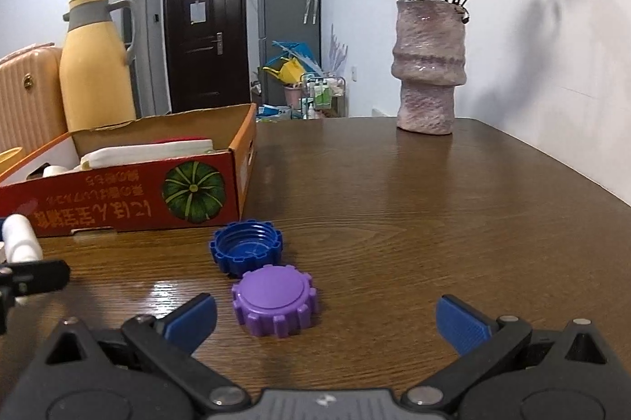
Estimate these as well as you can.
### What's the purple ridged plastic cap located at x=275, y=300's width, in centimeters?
5.0 centimeters

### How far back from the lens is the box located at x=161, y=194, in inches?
10.6 inches

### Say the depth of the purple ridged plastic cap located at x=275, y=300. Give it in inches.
7.5 inches

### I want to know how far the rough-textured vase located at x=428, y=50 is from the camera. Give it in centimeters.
48.0 centimeters

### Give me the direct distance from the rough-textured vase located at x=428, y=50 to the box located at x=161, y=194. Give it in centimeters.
44.8 centimeters

